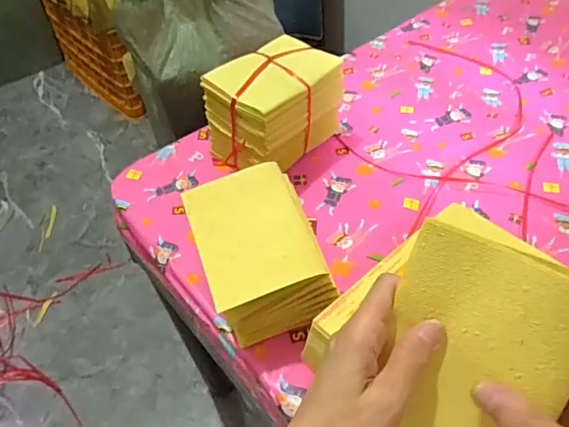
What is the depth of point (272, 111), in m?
0.640
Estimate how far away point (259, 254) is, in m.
0.490
